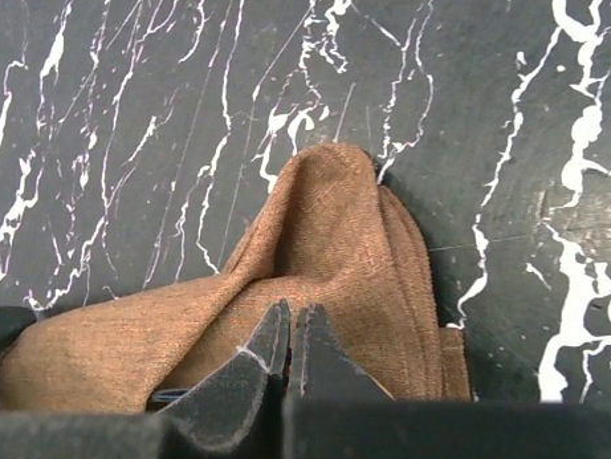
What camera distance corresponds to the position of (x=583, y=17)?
19.4 cm

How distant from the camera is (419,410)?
33mm

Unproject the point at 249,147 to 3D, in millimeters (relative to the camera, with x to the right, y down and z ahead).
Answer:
(-25, -37, 265)

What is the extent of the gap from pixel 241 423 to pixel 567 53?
7.08 inches

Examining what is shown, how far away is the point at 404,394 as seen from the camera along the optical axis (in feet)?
0.616

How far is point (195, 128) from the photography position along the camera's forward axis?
0.285m

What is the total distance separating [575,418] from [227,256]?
240 mm

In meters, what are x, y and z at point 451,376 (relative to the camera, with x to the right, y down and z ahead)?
(0.052, 0.052, 0.199)

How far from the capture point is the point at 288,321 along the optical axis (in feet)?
0.429

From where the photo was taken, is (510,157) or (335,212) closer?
(510,157)

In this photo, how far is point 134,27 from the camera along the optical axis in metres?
0.314

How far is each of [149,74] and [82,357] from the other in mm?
147

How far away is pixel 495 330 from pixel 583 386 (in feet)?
0.110

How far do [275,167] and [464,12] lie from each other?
10.0 cm

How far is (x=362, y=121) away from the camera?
0.773 ft

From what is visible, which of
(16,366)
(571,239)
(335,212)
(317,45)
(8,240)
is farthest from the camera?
(8,240)

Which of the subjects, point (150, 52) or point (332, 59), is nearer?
point (332, 59)

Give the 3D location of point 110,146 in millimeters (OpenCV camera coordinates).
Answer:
(-105, -45, 316)

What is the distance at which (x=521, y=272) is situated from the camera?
0.197 m

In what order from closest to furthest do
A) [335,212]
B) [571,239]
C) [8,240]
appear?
[571,239] → [335,212] → [8,240]

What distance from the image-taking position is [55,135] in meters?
0.343

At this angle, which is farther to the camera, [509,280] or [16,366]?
[16,366]

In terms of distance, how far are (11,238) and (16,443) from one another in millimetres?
364
